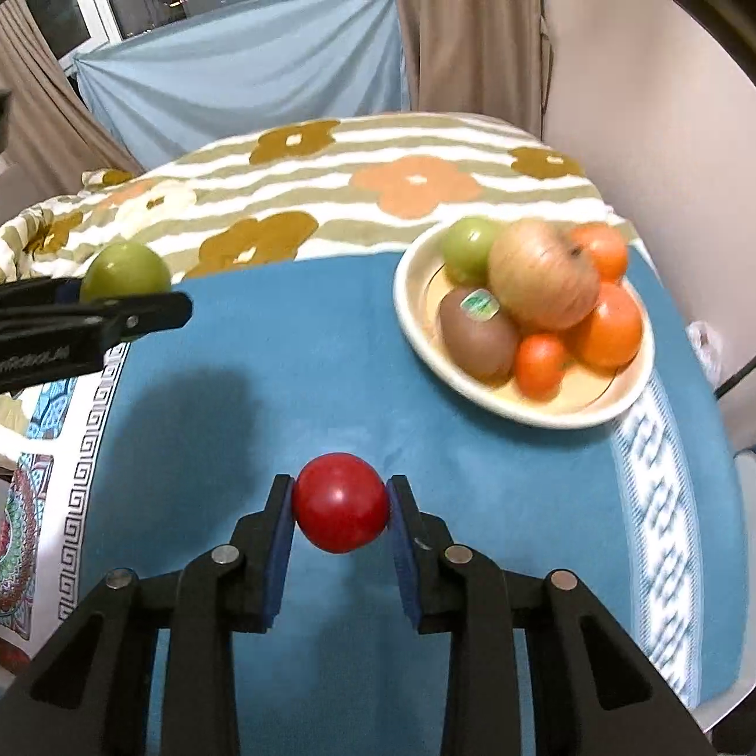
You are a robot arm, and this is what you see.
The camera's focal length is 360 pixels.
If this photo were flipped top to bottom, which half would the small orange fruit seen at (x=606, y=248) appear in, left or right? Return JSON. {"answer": "right"}
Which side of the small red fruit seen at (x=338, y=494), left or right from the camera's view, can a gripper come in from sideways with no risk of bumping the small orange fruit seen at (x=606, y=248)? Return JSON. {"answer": "left"}
